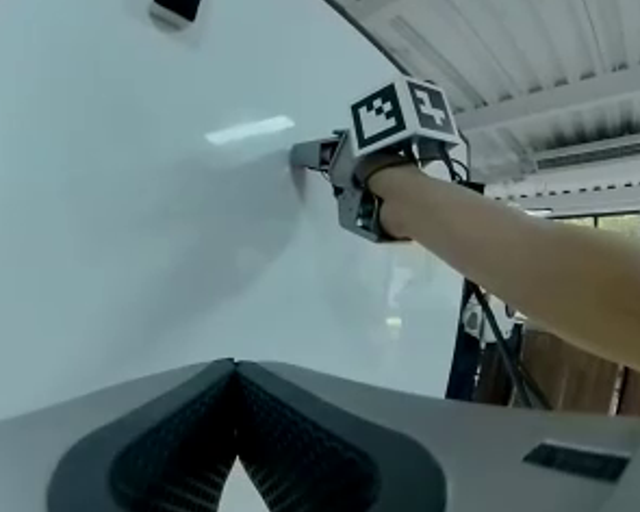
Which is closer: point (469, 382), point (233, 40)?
Pretty sure it's point (233, 40).
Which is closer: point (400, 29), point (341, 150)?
Pretty sure it's point (341, 150).
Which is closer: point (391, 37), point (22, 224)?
Pretty sure it's point (22, 224).
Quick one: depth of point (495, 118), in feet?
Point (495, 118) sits about 9.3 ft away.
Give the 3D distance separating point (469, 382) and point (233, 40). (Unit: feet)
8.7 ft
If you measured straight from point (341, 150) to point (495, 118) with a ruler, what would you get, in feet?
Best guess: 10.5 ft.
